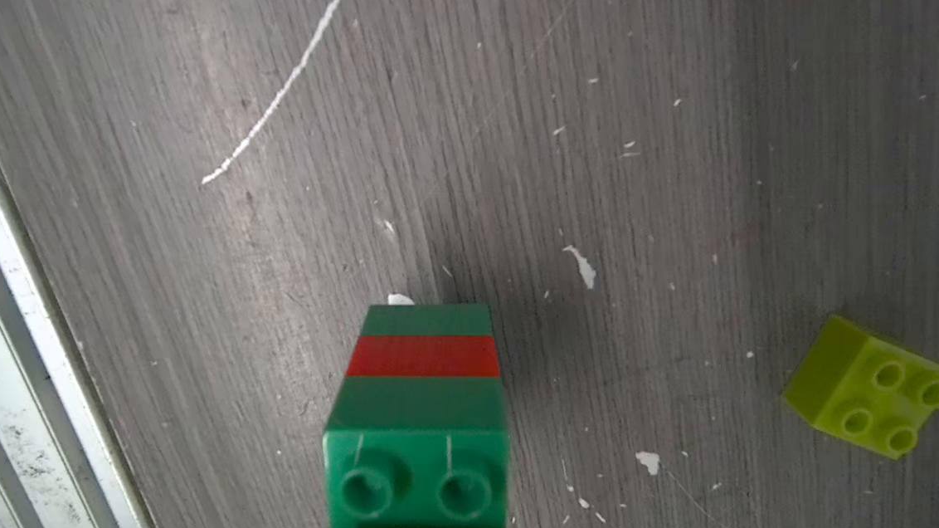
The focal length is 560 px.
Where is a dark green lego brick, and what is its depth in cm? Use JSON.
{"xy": [393, 448], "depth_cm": 9.0}
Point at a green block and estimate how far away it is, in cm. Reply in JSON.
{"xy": [863, 390], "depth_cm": 16.9}
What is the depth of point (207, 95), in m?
0.168
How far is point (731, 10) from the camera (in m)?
0.156
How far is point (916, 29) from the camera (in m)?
0.157
